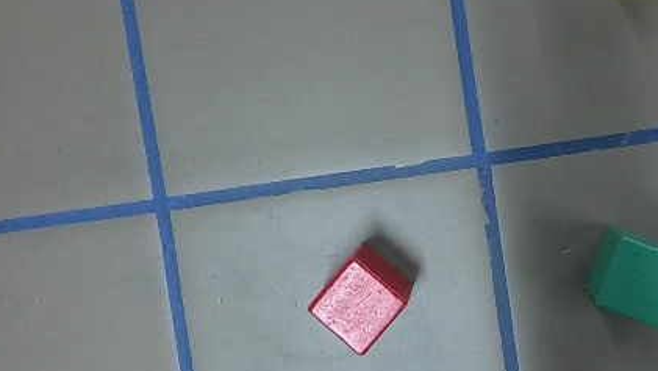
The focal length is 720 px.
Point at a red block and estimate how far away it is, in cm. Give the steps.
Pixel: (360, 304)
Edge pixels: (334, 333), (390, 266)
Span in the image = sqrt((390 - 334)^2 + (333 - 266)^2) = 87 px
Physical span: about 6.0 cm
Depth = focal length * physical span / span in the image = 720 * 6.0 / 87 = 49.7 cm
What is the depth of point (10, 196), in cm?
54.3
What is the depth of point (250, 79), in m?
0.532
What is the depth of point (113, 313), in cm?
54.2
